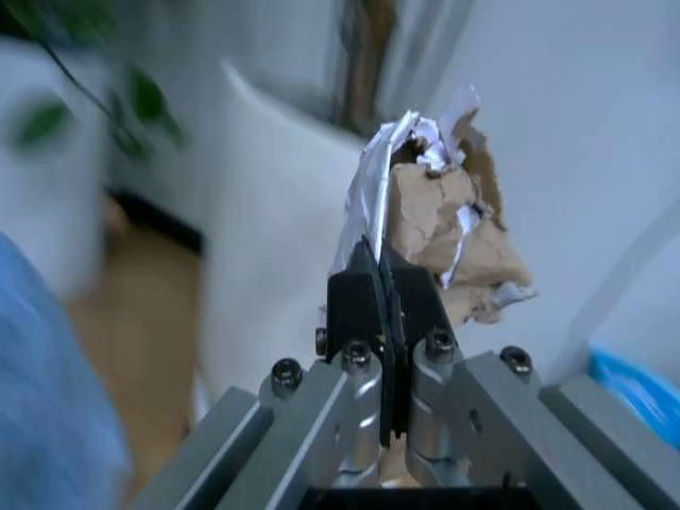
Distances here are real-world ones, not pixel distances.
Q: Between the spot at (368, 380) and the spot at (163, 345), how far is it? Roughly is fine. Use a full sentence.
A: The spot at (368, 380) lies at a distance from the spot at (163, 345) of about 88 cm.
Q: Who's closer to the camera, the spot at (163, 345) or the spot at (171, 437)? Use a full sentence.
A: Comparing how far the spot at (163, 345) and the spot at (171, 437) are from the camera, the nearer is the spot at (171, 437).
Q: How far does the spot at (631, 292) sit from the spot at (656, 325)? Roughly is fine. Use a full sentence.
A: The distance of the spot at (656, 325) from the spot at (631, 292) is about 7 cm.
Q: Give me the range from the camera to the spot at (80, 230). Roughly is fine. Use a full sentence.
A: As far as I can tell, the spot at (80, 230) is 69 cm from the camera.
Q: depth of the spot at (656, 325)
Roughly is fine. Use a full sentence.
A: The image puts the spot at (656, 325) at a depth of 72 cm.
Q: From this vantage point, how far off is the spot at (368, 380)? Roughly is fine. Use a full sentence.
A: The spot at (368, 380) has a depth from the camera of 9 cm.
